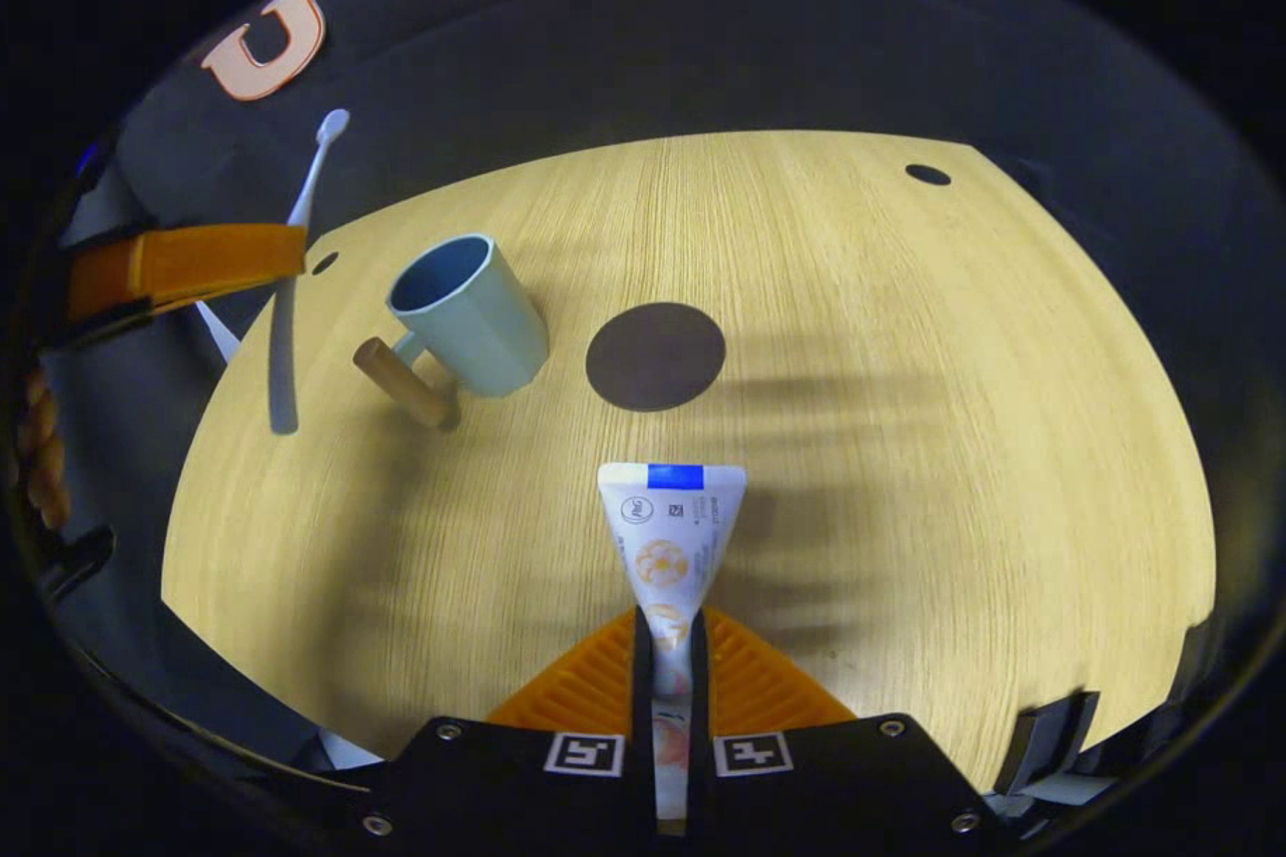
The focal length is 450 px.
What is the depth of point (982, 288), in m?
0.256
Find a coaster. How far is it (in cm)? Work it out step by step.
Position in the image: (655, 356)
Opposite edges: (586, 356), (725, 356)
Apparent size = 725 - 586 = 139 px
True size ≈ 8.8 cm
Depth = focal length * true size / apparent size = 450 * 8.8 / 139 = 28.5 cm
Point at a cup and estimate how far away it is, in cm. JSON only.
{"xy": [467, 316], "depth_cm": 21.8}
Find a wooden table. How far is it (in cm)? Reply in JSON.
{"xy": [884, 442], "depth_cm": 21.8}
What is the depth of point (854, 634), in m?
0.173
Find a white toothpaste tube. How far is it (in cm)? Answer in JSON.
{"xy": [666, 533], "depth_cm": 13.3}
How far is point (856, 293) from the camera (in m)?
0.273
